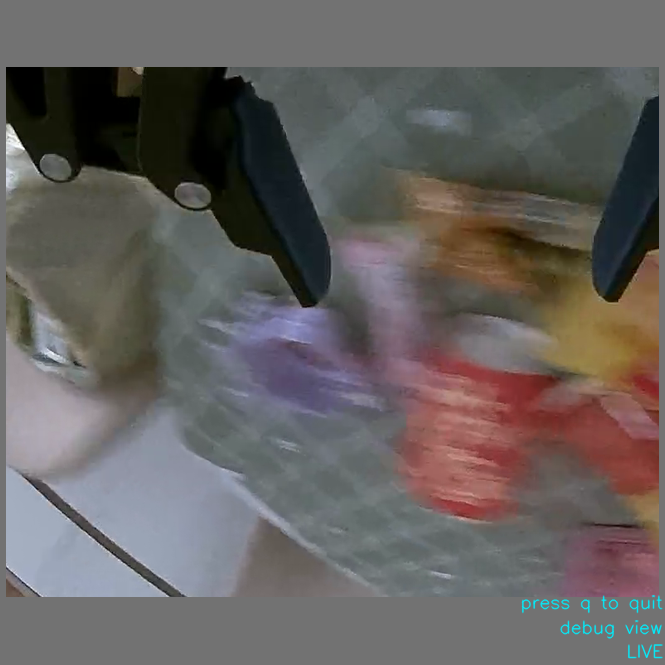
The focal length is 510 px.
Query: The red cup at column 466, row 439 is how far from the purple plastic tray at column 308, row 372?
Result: Looks like 9.6 cm.
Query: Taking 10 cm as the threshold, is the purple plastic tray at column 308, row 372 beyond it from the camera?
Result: Yes
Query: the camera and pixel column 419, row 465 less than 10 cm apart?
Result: No
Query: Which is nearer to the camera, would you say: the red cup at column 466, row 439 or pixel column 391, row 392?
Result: The red cup at column 466, row 439 is in front.
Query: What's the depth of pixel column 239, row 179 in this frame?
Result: Depth: 8.4 cm.
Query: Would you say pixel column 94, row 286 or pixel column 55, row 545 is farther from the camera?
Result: Pixel column 55, row 545, by depth.
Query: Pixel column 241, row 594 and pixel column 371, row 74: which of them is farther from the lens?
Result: The farther one is pixel column 241, row 594.
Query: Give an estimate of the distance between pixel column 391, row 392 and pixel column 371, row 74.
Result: The distance is about 18.1 cm.
